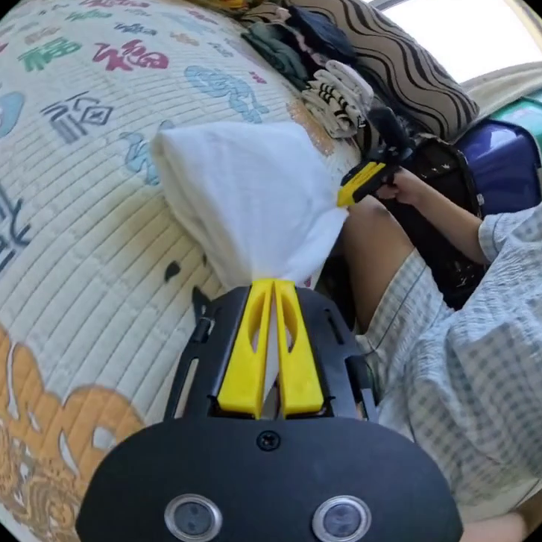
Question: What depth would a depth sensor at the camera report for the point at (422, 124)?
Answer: approx. 71.7 centimeters

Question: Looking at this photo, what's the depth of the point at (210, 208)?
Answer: approx. 15.5 centimeters

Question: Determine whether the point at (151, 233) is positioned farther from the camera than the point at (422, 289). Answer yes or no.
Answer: no

